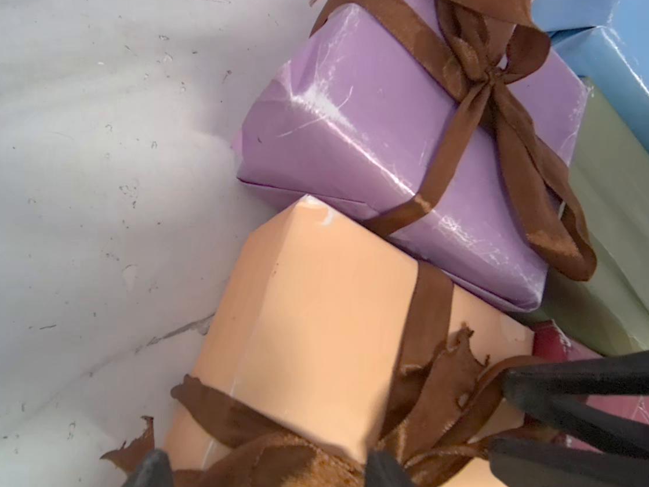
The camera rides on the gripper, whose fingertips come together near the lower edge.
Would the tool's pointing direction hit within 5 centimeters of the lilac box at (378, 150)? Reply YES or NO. NO
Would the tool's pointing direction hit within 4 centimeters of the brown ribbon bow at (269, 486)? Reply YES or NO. YES
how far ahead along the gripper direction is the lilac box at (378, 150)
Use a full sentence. Along the tool axis, the lilac box at (378, 150) sits beyond the tool tip by 8.0 centimeters.
